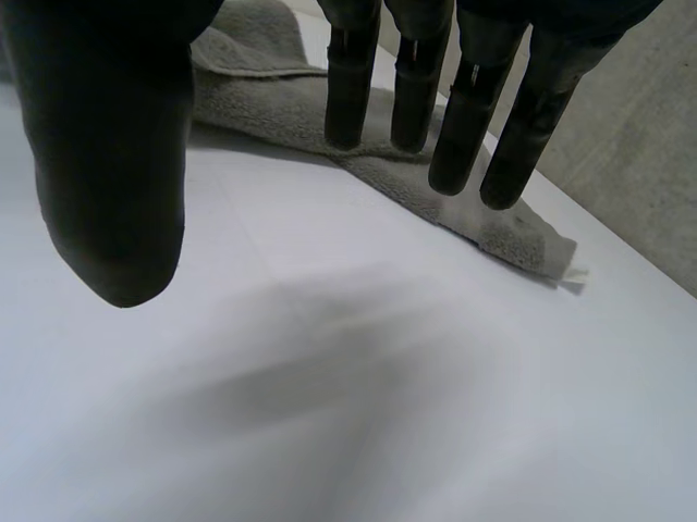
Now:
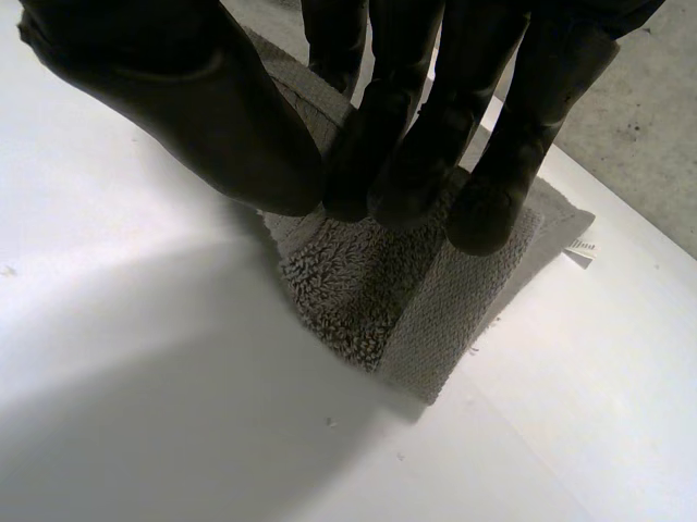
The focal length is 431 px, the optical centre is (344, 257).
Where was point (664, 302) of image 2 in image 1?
out of view
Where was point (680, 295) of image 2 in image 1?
out of view
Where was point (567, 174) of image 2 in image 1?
[658, 299]
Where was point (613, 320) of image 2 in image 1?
out of view
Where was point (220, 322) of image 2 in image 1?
out of view
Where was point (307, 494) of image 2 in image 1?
out of view
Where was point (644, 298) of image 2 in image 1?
out of view
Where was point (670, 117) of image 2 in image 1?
out of view
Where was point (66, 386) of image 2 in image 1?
out of view
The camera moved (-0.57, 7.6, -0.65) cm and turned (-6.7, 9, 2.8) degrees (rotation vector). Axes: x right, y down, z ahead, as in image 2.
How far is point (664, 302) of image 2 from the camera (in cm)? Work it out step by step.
Same point in image 1: out of view, so can't triangulate
Depth ≈ 35.2 cm
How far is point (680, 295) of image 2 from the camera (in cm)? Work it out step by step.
Same point in image 1: out of view, so can't triangulate
Depth ≈ 39.3 cm
